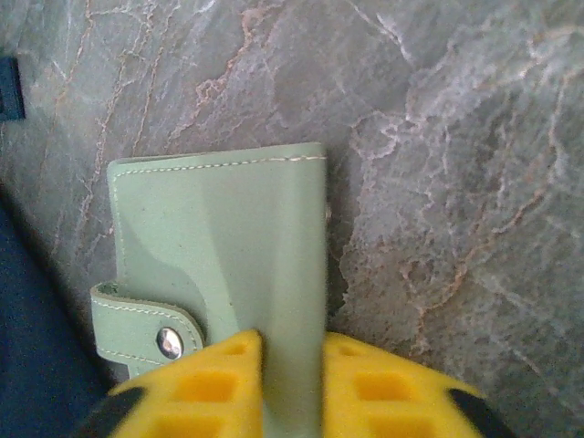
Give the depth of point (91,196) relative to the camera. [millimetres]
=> 136 millimetres
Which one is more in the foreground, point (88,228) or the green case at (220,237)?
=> the green case at (220,237)
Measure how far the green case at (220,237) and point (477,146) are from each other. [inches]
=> 2.5 inches
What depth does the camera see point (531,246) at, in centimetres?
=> 6.9 centimetres
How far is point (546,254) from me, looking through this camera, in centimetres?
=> 6.8 centimetres
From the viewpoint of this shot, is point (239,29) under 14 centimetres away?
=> yes
